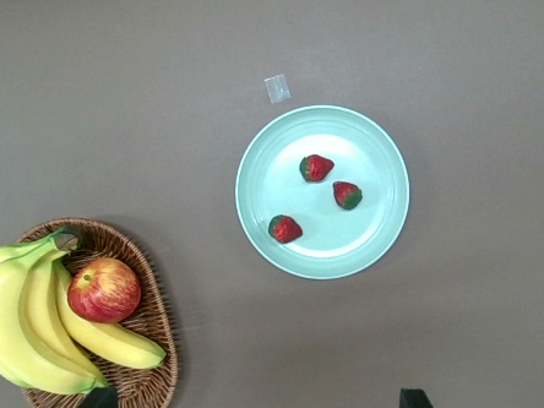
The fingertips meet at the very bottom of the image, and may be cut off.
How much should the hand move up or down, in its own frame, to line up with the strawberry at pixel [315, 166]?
Move 0.090 m up.
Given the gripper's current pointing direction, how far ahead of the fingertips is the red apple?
Looks like 0.351 m.
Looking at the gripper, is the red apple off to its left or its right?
Confirmed: left.
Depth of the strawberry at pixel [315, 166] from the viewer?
Somewhere near 0.530 m.
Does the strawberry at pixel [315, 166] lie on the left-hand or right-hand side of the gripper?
That's right.
